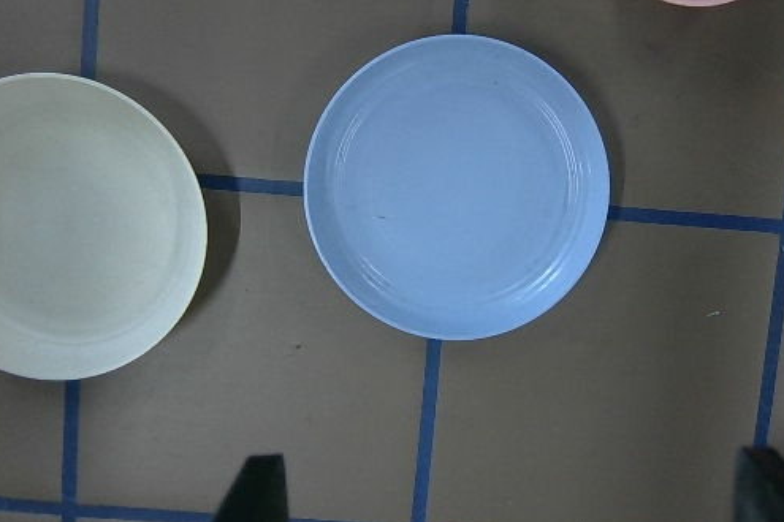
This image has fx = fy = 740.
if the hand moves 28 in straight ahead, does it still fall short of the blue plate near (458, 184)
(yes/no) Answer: no
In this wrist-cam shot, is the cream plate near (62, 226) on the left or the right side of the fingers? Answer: left
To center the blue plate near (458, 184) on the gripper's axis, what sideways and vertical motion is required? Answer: 0.8 cm to the left, 3.2 cm up
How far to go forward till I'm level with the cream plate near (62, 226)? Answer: 33.8 cm
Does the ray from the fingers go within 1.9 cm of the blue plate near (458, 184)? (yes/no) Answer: no
